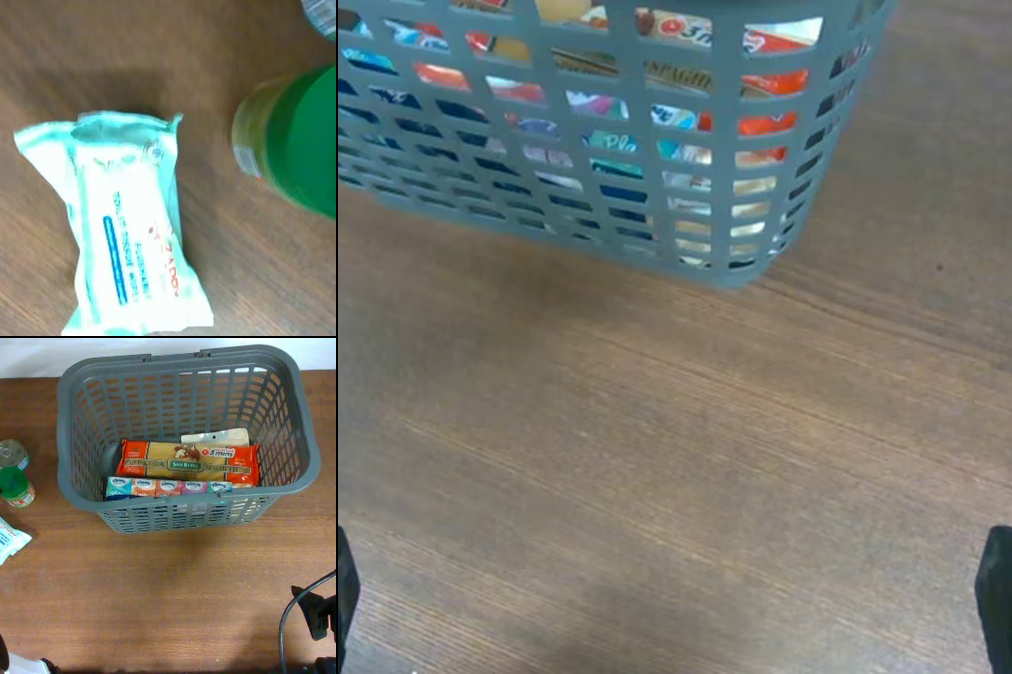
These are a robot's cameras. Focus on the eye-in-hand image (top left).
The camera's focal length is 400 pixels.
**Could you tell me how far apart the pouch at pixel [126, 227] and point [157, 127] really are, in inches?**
around 2.1 in

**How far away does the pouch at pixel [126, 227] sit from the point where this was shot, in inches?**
around 7.9 in

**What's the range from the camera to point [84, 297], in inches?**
around 8.2 in

